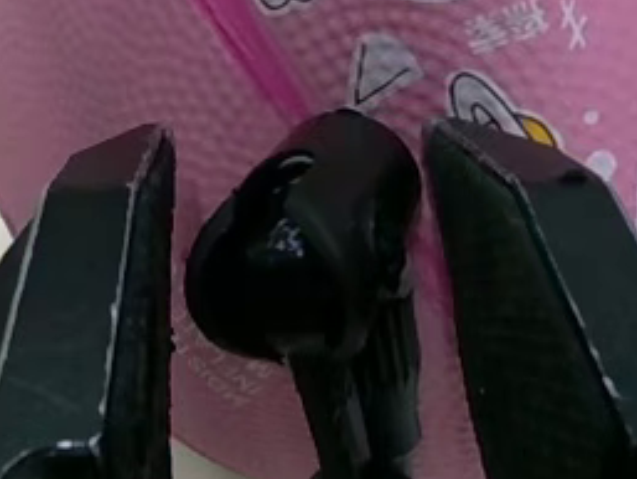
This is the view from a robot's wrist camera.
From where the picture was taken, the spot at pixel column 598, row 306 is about 7.0 centimeters away.
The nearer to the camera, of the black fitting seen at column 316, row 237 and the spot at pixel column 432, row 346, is the black fitting seen at column 316, row 237.
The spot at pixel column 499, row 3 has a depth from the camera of 10.8 centimeters.
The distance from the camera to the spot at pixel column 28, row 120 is 12.9 centimeters.
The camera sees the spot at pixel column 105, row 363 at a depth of 6.4 centimeters.
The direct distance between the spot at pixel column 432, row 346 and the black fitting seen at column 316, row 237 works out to 2.9 centimeters.
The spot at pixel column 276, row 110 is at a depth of 10.9 centimeters.
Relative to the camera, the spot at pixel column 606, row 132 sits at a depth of 11.2 centimeters.
